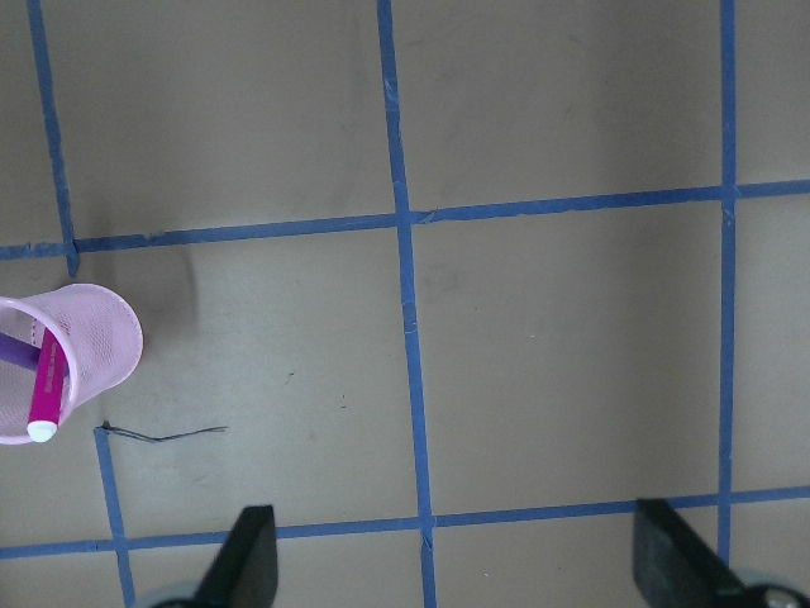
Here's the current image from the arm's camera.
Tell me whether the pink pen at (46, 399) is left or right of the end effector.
The lateral correction needed for the pink pen at (46, 399) is to the left.
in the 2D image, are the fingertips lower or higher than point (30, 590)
In the 2D image, the fingertips appear higher than point (30, 590).
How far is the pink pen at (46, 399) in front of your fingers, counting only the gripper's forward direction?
The forward offset of the pink pen at (46, 399) from the gripper's fingertips along the gripper's pointing direction is 188 millimetres.
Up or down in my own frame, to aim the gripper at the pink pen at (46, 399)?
For pointing at the pink pen at (46, 399), the required vertical shift in the gripper's own frame is down.
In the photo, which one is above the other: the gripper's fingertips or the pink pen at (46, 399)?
The pink pen at (46, 399) appears above the gripper's fingertips in the photo.
